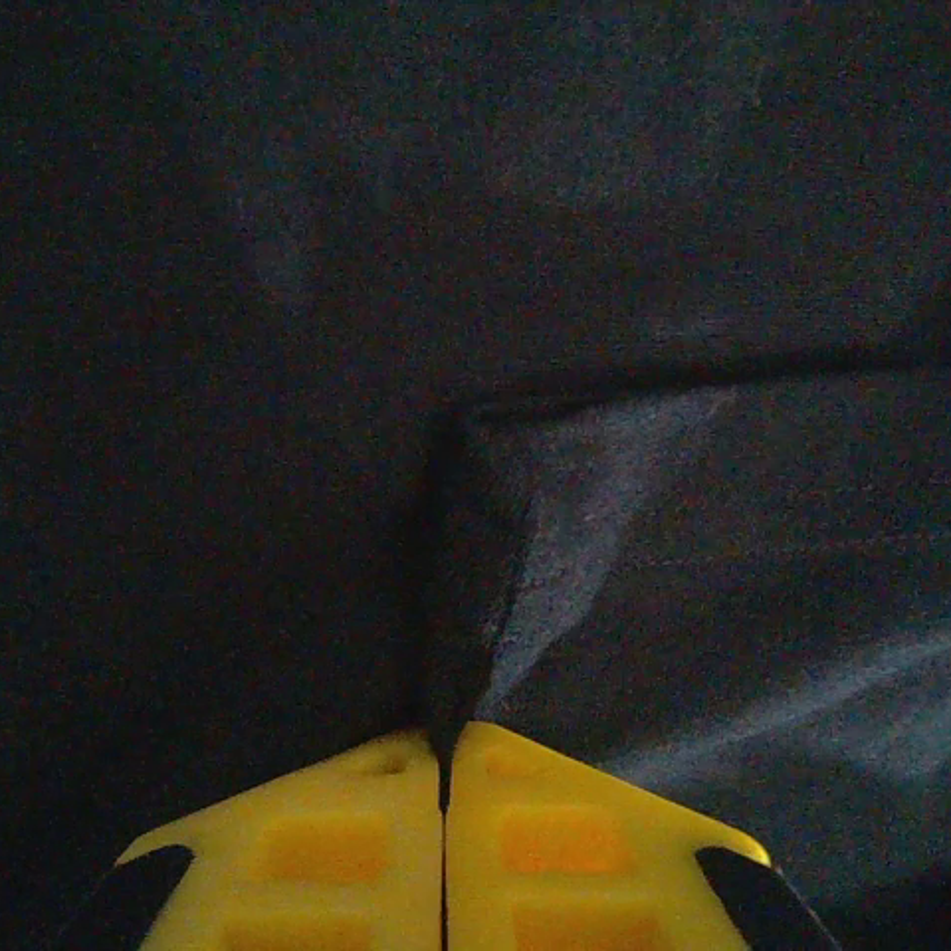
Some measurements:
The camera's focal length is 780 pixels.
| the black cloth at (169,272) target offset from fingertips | left 2.4 centimeters; up 5.8 centimeters; forward 0.0 centimeters |
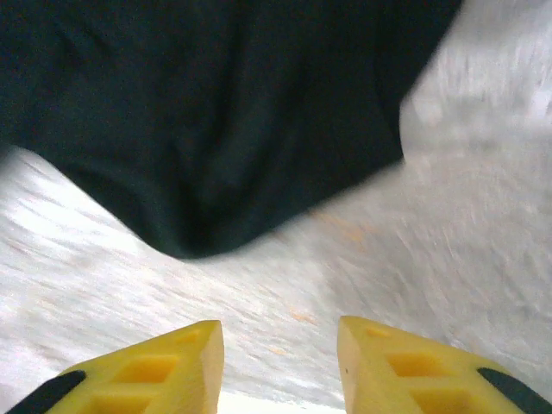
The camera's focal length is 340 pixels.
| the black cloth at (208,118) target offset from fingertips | left 3.9 centimeters; up 3.6 centimeters; forward 12.4 centimeters |
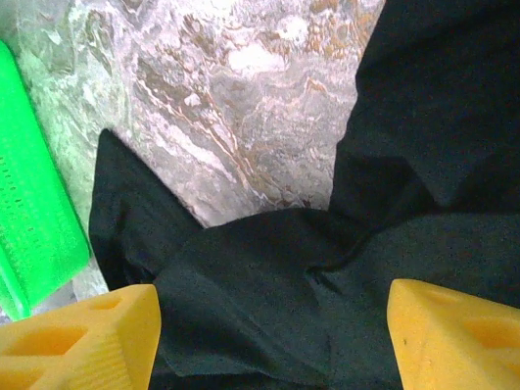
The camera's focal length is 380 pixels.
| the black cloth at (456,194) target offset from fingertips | right 5.9 centimeters; up 0.9 centimeters; forward 3.5 centimeters |
